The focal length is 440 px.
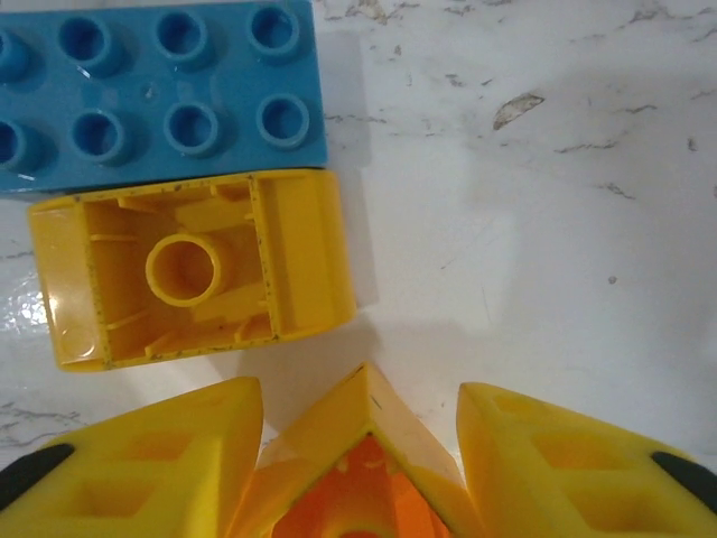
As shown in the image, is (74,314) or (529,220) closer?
(74,314)

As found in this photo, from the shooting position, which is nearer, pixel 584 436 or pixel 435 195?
pixel 584 436

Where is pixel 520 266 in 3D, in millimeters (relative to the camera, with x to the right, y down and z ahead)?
(41, 0, 109)

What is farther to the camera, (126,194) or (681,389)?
(681,389)

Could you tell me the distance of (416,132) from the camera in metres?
0.105

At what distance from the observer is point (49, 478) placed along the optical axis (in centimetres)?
5.7

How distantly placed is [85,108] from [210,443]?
6.0 centimetres

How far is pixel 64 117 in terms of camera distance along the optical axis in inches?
2.96

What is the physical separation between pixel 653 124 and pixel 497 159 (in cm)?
4.3

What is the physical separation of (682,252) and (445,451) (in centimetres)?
8.1

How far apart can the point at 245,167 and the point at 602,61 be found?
9.3cm

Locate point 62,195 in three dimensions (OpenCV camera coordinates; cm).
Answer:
(-5.4, -1.3, 8.0)

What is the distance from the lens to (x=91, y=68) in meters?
0.074

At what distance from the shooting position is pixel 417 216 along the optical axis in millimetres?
106

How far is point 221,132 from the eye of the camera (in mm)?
78

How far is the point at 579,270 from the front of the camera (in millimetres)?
111

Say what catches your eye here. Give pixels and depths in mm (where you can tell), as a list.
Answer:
- blue brick (157,90): 76 mm
- upturned brick (191,269): 88 mm
- yellow brick (361,476)

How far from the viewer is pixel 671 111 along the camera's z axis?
0.112 metres
